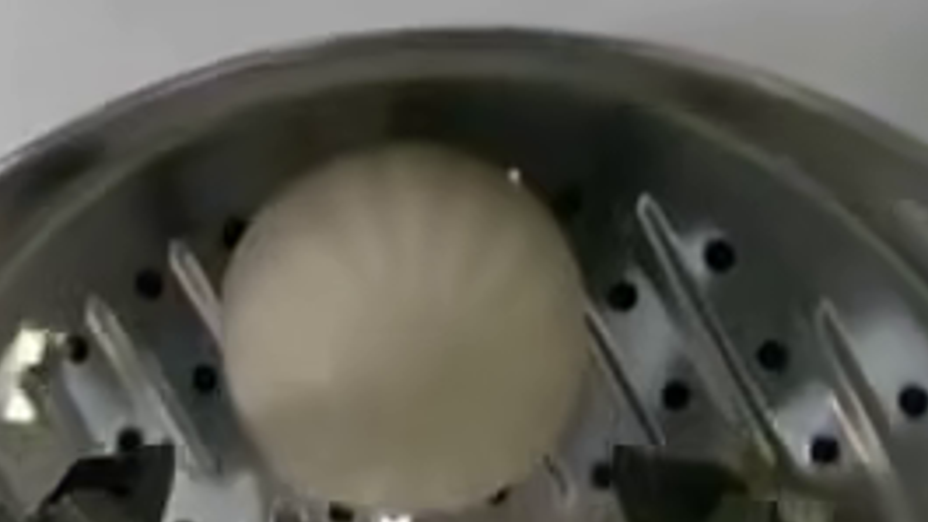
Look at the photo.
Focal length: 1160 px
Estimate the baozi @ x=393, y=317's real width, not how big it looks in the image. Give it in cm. The baozi @ x=393, y=317: about 7.4 cm.
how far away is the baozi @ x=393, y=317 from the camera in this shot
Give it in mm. Depth: 215 mm.
